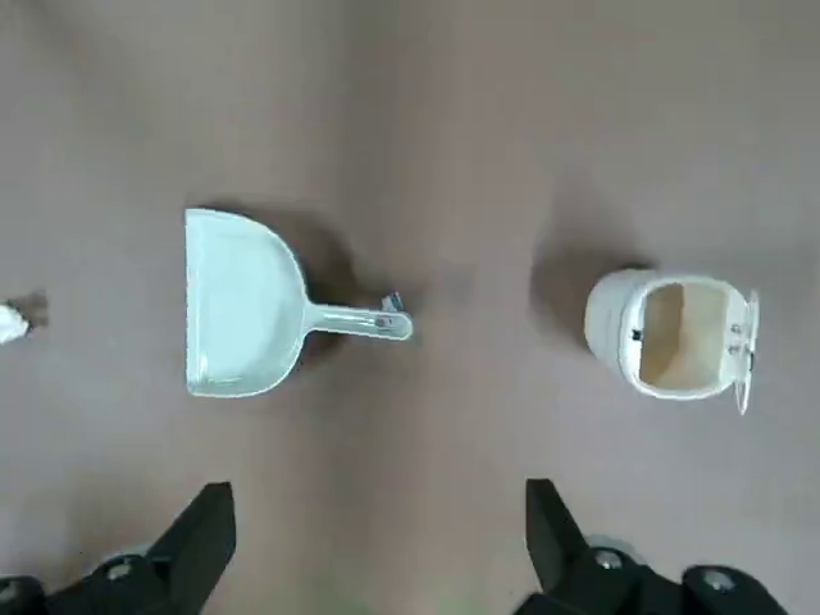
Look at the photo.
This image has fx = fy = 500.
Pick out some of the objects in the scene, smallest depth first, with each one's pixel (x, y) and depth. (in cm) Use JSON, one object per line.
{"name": "crumpled white paper", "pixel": [13, 324], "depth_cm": 60.4}
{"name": "small white trash bin", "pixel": [682, 337], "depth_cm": 60.6}
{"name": "white dustpan", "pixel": [250, 311], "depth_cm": 63.0}

